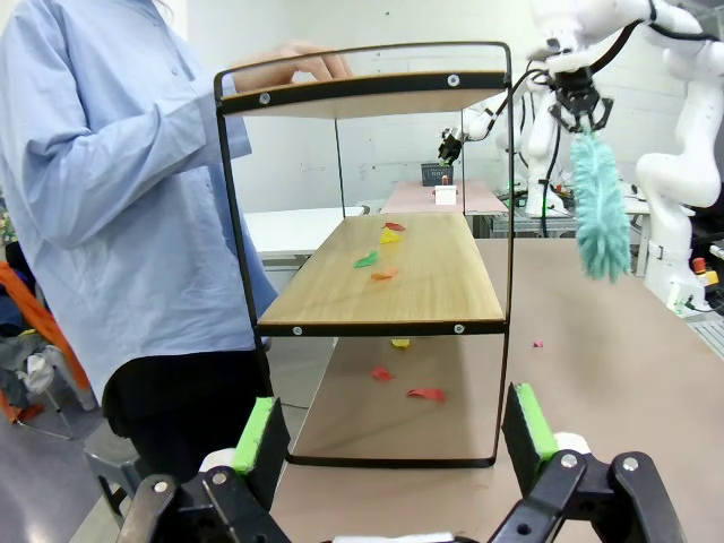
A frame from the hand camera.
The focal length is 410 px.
### Looking at this photo, is the surface at (233, 479) farther from the camera than the surface at (436, 156)?
No.

### I'd like the distance from the camera to the surface at (259, 32). Use a full sentence.
The range from the camera to the surface at (259, 32) is 2.42 m.

### How far does the camera sit from the surface at (545, 33)? Use a full sentence.
From where the picture was taken, the surface at (545, 33) is about 0.56 m away.

### The surface at (658, 353) is how far from the camera? Use a full sentence.
By my estimate, the surface at (658, 353) is 0.49 m from the camera.

### Give me the depth of the surface at (408, 151). Use a full sentence.
The surface at (408, 151) has a depth from the camera of 3.31 m.

### how far apart the surface at (658, 353) and the surface at (436, 156)
Use a full sentence.
distance from the surface at (658, 353) to the surface at (436, 156) is roughly 3.07 m

